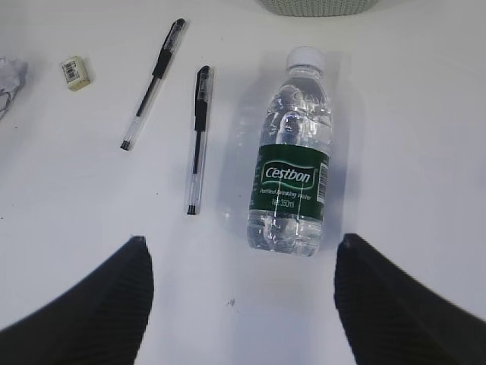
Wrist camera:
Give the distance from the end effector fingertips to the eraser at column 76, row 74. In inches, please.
Around 13.8 inches.
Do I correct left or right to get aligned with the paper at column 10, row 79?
Left.
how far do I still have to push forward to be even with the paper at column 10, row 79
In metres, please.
Around 0.340 metres.
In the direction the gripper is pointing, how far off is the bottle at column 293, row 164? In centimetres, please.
Around 16.0 centimetres.
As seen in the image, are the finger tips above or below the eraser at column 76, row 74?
Below.
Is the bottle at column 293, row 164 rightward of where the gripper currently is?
Yes.
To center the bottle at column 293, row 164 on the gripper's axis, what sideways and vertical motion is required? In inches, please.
1.7 inches right, 1.6 inches down.
